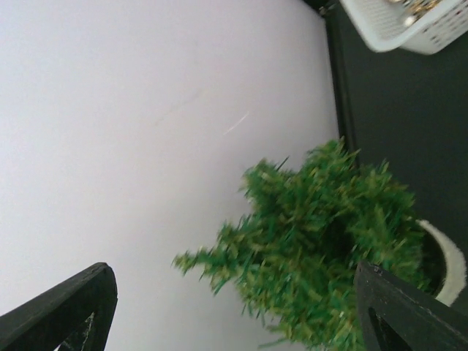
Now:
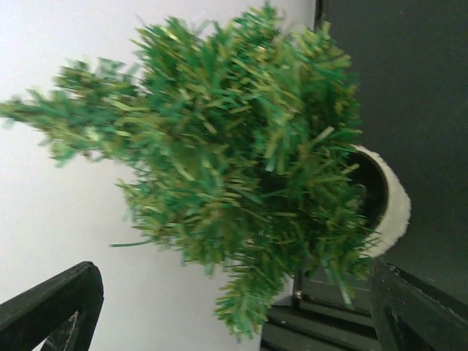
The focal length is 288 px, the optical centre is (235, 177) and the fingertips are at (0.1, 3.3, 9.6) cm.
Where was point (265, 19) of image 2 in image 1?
[332, 155]
